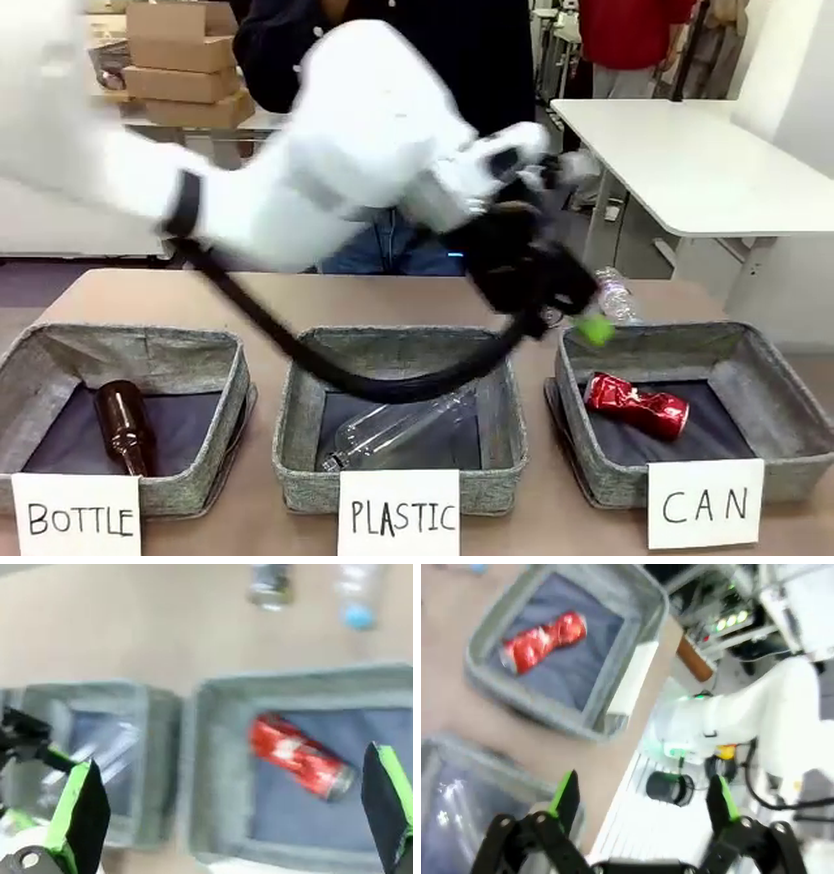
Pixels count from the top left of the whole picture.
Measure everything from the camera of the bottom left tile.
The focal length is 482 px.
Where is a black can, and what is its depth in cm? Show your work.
Pixel: (269, 565)
Endpoints: (252, 566), (289, 566)
Size in the image = 289 - 252 = 37 px
Real size ≈ 5.3 cm
Distance from the camera = focal length · real size / size in the image = 482 · 5.3 / 37 = 69.0 cm
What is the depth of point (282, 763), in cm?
54.0
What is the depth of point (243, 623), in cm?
70.0
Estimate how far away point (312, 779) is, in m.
0.509
